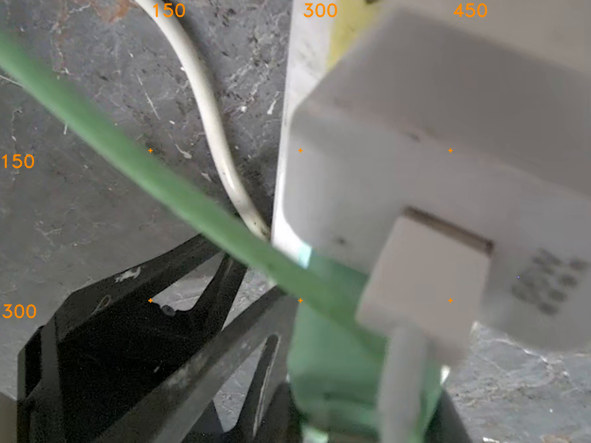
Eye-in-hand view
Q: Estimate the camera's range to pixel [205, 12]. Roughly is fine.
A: 15 centimetres
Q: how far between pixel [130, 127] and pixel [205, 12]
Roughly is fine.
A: 7 centimetres
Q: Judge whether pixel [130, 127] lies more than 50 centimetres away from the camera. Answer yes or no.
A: no
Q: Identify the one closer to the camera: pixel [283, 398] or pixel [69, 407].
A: pixel [283, 398]
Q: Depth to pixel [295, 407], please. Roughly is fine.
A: 8 centimetres
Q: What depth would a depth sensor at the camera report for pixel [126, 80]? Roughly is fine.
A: 19 centimetres
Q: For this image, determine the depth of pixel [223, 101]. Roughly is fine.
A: 17 centimetres
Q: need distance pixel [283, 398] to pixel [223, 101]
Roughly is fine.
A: 11 centimetres
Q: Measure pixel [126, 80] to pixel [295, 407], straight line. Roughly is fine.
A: 15 centimetres
